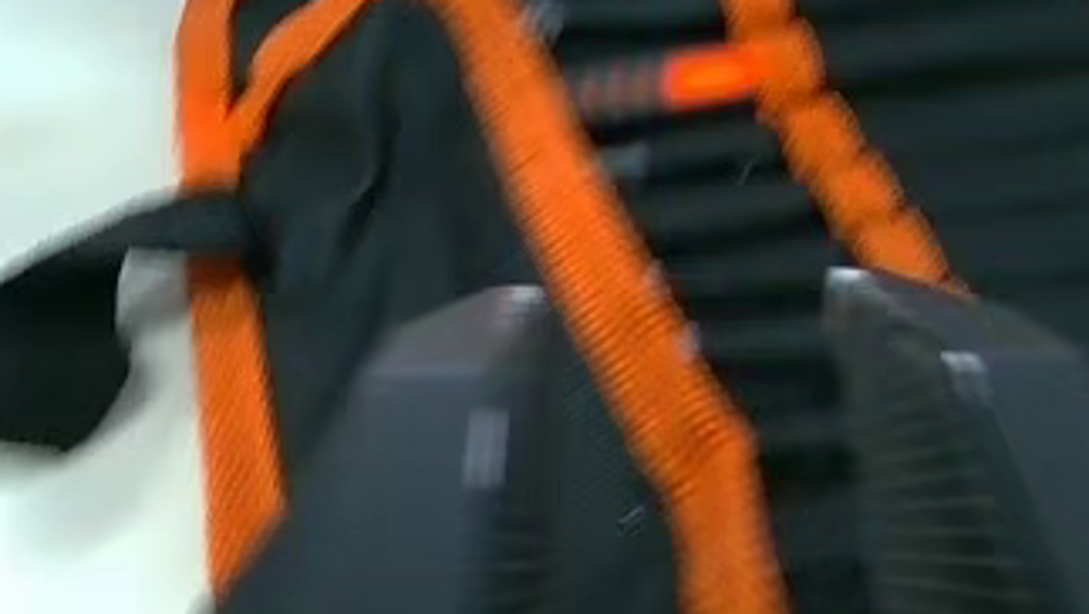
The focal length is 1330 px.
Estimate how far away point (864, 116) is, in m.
0.21
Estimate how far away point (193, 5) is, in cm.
23.1
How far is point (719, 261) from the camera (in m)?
0.19
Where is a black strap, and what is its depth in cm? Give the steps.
Location: (35, 366)
Opposite edges: (27, 263), (130, 356)
Apparent size = √((130 - 27)² + (356 - 263)²) = 139 px
Real size ≈ 1.8 cm
Depth = focal length · real size / apparent size = 1330 · 1.8 / 139 = 17.2 cm
